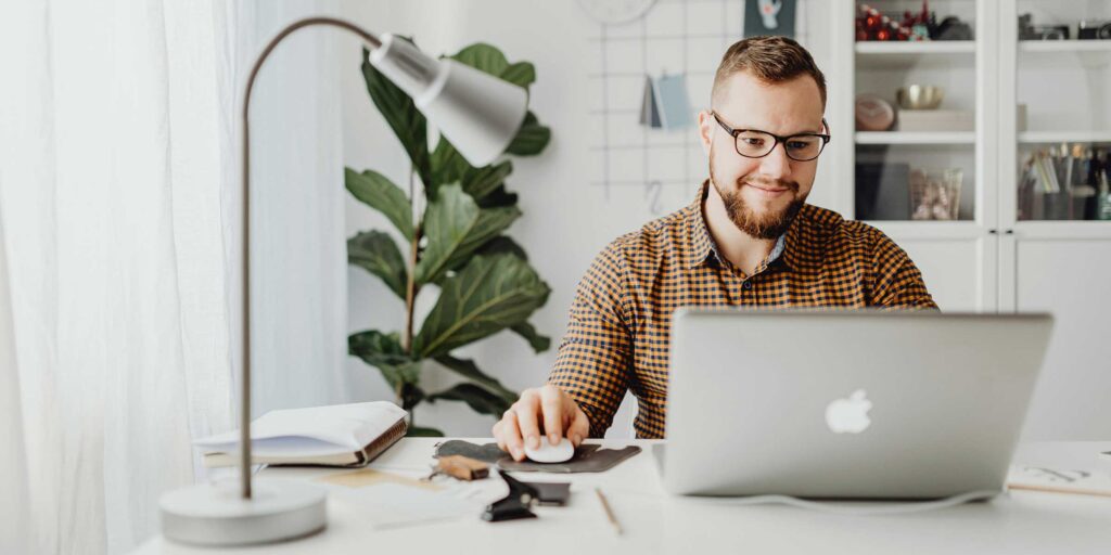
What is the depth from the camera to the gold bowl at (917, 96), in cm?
302.0
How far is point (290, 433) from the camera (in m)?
1.207
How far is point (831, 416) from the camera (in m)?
0.953
